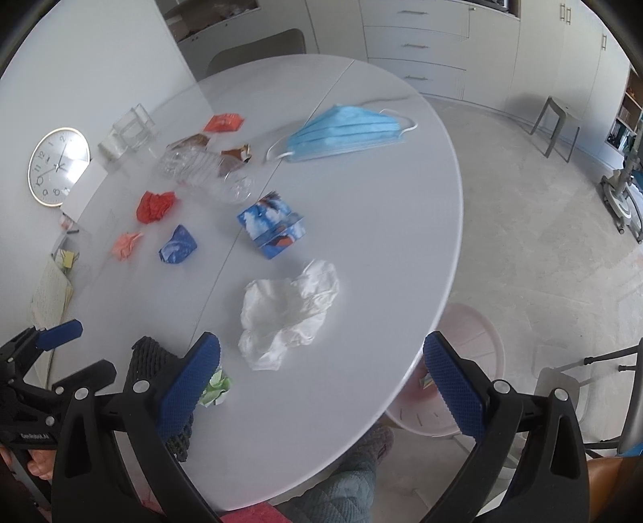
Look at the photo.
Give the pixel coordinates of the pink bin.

(480,335)

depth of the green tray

I don't see any green tray in this image.

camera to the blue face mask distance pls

29.8 cm

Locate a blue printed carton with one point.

(275,227)

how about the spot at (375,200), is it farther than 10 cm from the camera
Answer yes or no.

yes

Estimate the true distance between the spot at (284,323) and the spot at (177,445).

17.6 cm

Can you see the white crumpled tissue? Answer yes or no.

yes

